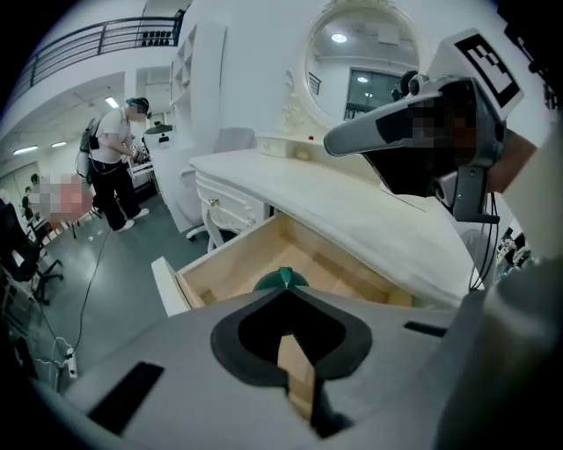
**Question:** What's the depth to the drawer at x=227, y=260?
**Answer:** ~21.6 centimetres.

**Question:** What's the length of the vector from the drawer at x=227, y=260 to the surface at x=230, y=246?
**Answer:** ~2.8 centimetres.

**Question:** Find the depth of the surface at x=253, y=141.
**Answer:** ~72.7 centimetres.

